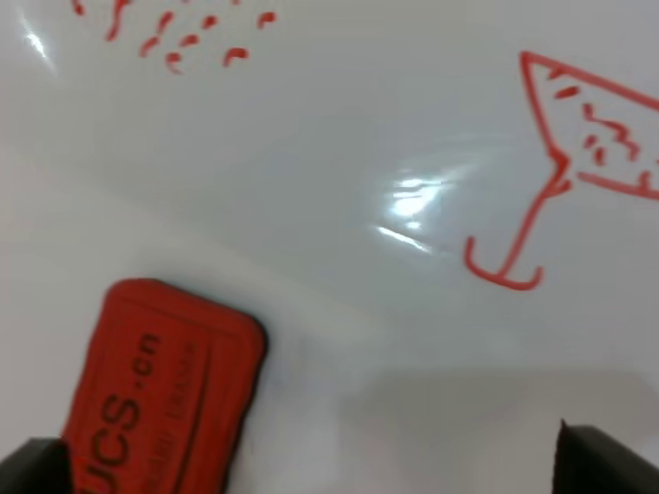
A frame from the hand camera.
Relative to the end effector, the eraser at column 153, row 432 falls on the left.
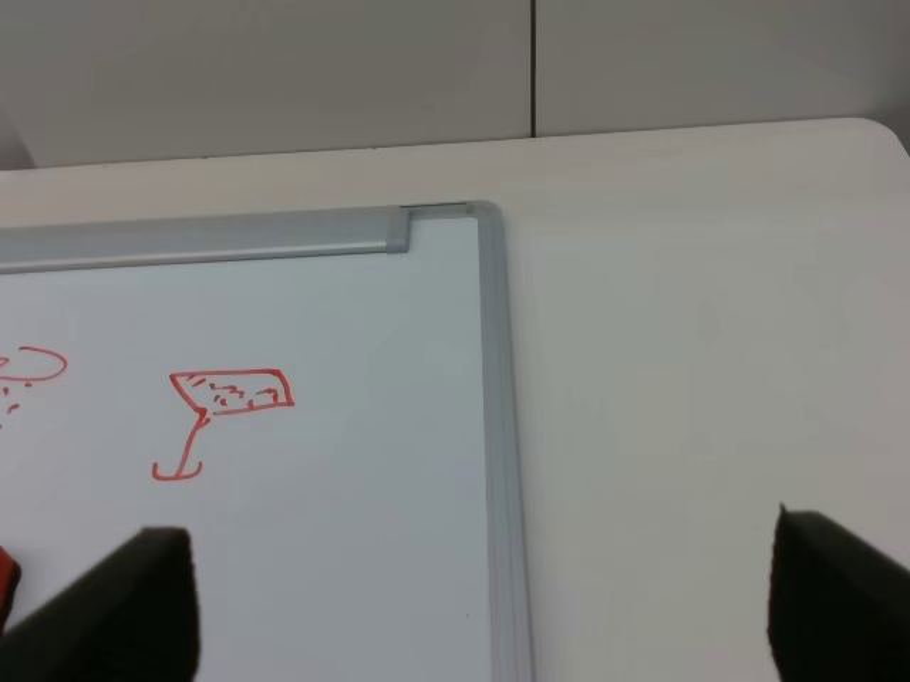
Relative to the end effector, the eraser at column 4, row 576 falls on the left.
